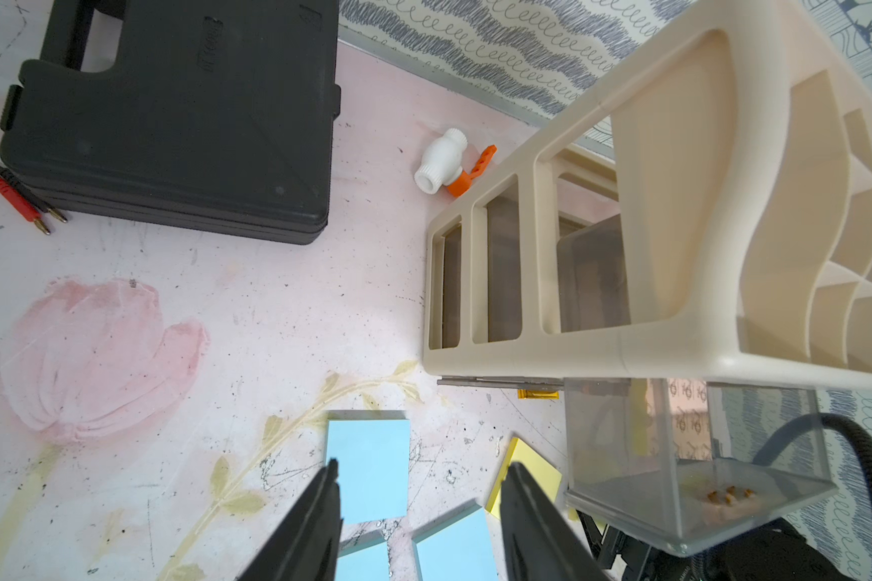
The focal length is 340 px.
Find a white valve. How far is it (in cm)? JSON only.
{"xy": [440, 170], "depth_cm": 37.0}
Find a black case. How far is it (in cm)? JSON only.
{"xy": [189, 139], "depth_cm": 23.0}
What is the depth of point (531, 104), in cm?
52.0
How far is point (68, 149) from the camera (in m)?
0.200
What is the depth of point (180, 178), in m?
0.224
